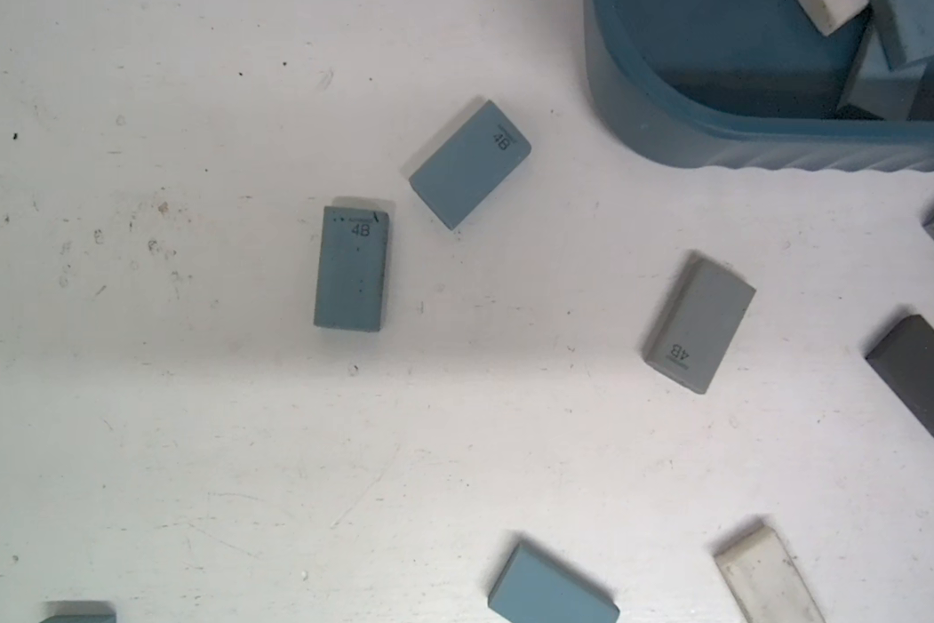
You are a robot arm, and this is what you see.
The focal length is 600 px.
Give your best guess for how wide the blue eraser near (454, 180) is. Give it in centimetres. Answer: about 2.5 cm
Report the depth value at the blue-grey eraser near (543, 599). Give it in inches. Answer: about 8.9 in
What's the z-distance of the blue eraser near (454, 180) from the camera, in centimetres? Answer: about 23.4 cm
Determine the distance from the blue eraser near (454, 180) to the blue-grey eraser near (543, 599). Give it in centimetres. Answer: about 15.4 cm
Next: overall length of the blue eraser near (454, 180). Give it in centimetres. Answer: about 4.5 cm
